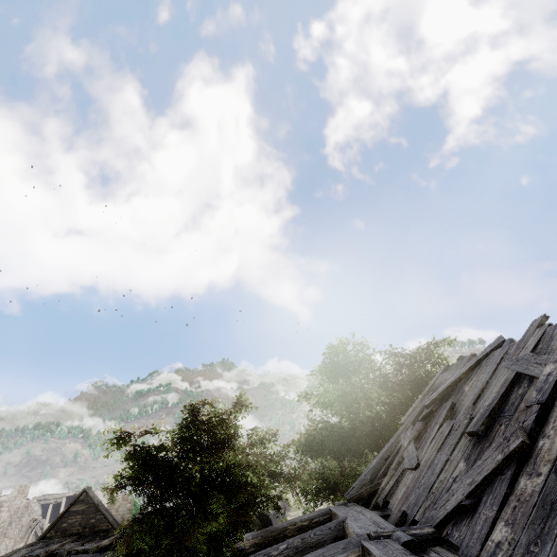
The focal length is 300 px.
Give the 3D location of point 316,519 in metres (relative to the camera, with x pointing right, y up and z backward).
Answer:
(0.94, -6.15, -7.75)

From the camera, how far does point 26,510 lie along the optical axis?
3434 cm

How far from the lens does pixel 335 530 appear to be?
592 centimetres

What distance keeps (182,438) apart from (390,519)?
12624 mm

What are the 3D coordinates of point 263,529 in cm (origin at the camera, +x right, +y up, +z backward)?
(-41, -643, -775)

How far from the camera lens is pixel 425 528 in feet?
13.9

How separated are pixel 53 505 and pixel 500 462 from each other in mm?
65019

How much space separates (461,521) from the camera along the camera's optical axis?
3.96 meters

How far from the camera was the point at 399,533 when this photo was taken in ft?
13.5

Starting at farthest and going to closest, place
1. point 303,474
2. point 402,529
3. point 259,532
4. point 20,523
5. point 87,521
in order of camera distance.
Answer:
point 20,523 > point 87,521 > point 303,474 > point 259,532 > point 402,529

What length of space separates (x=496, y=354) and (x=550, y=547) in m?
4.82

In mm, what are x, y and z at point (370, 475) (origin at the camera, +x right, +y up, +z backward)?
(2443, -5318, -8249)

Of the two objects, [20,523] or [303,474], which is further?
[20,523]

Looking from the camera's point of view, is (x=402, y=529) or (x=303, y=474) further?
(x=303, y=474)

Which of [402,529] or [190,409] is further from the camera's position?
[190,409]

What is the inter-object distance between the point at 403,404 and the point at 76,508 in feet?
88.0

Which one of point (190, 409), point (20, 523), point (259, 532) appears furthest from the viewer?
point (20, 523)

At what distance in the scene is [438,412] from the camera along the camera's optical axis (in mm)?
7472

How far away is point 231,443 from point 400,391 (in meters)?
9.27

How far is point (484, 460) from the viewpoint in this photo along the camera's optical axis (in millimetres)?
4129

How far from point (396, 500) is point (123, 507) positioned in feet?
129

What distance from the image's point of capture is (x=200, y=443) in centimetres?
1524

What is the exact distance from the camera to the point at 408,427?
8649 millimetres
